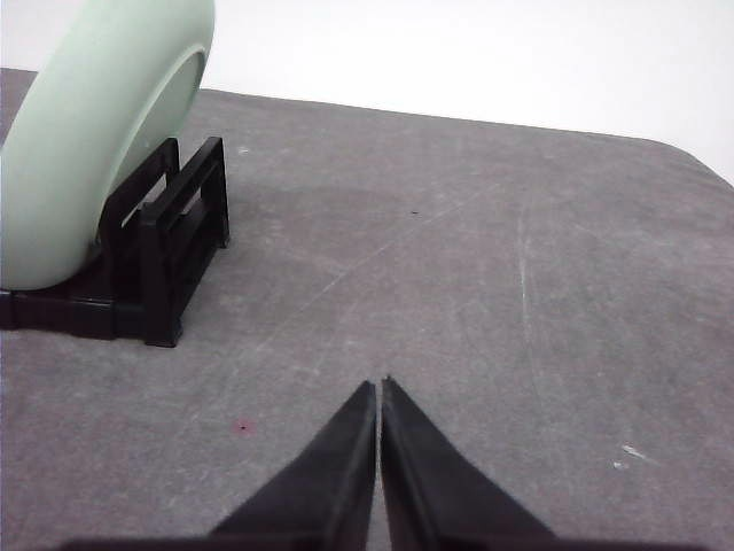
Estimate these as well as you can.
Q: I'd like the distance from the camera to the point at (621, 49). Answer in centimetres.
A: 64.4
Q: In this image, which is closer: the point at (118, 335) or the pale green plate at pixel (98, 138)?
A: pale green plate at pixel (98, 138)
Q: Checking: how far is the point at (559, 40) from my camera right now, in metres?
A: 0.641
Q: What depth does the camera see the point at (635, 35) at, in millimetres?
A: 633
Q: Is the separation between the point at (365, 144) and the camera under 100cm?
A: yes
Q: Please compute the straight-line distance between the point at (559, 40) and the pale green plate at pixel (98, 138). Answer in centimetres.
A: 59.4
